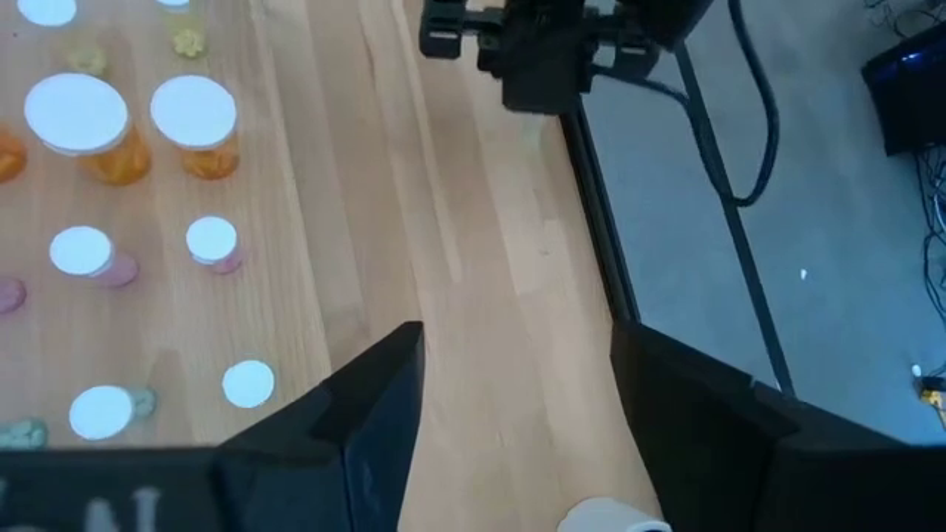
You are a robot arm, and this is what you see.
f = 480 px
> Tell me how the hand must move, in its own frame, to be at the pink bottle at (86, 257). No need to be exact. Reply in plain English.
Shift 22cm to the left, 3cm down and 14cm forward.
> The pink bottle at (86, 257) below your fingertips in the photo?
No.
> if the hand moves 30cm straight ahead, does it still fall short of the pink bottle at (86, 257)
no
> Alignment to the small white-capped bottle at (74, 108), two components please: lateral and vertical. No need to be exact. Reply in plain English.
Move 23cm to the left and 4cm up.
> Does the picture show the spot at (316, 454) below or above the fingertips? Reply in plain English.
The spot at (316, 454) appears below the fingertips in the picture.
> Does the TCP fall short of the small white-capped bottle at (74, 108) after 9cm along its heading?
yes
